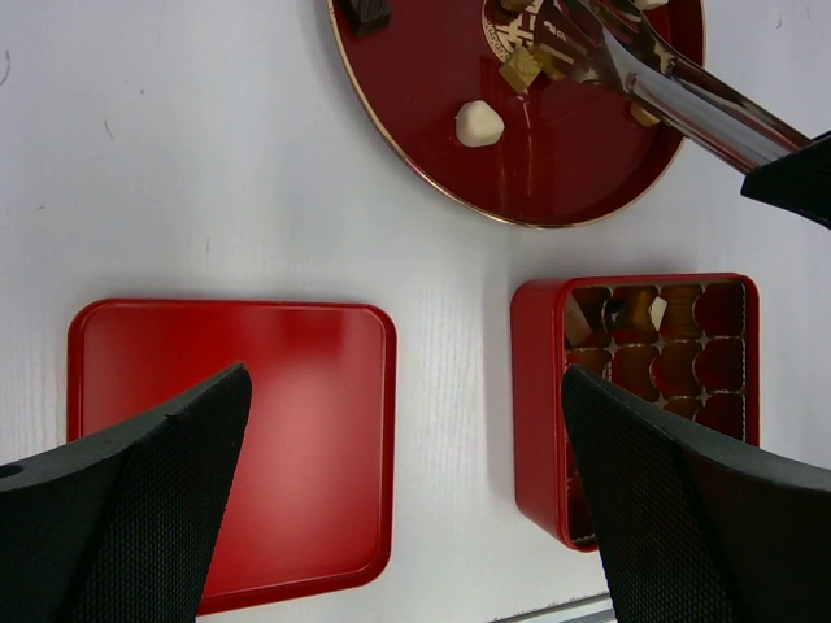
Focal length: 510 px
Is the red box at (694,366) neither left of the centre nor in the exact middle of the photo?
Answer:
Yes
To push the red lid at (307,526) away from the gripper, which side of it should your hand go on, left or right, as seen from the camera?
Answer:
Right
